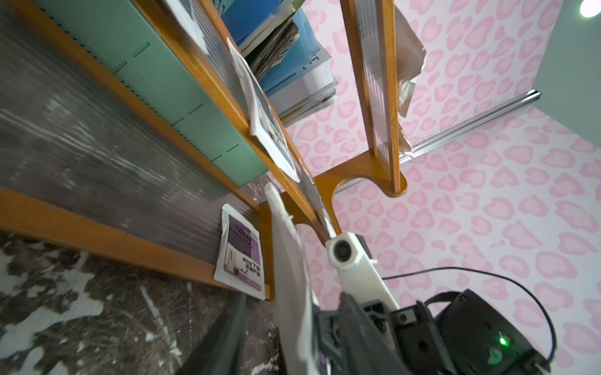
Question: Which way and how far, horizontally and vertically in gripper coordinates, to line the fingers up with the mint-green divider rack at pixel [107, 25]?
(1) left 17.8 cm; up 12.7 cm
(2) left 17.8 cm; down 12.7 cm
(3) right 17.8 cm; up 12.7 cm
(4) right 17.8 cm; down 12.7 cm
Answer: 1

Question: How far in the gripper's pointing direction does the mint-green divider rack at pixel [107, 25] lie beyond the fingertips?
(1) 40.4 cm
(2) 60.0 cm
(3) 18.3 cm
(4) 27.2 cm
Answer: 3

